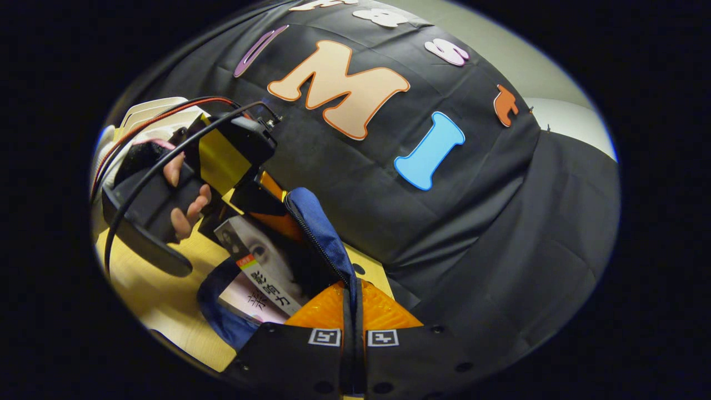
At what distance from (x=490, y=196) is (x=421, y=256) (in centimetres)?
43.5

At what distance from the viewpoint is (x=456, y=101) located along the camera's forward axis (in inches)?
18.12

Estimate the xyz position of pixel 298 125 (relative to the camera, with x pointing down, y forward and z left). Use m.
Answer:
(-0.284, 0.490, 0.182)

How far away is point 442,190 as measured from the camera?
0.590 meters

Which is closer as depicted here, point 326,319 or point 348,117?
point 326,319

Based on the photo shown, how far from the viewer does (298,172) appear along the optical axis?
1.832 feet

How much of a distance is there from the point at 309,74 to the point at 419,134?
422mm

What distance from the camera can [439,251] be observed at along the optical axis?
699 mm

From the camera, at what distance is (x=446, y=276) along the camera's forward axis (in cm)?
72.7

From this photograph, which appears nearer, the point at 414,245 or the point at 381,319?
the point at 381,319

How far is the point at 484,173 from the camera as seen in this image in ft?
1.878

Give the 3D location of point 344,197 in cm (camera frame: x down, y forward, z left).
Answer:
(-2.7, 59.5, 3.9)

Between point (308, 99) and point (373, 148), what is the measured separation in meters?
0.276

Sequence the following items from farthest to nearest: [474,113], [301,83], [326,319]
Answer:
[474,113] > [301,83] > [326,319]

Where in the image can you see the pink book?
(244, 303)

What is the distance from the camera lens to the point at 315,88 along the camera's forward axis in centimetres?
43.0

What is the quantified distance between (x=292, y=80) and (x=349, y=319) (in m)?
0.644

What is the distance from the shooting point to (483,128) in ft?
1.664
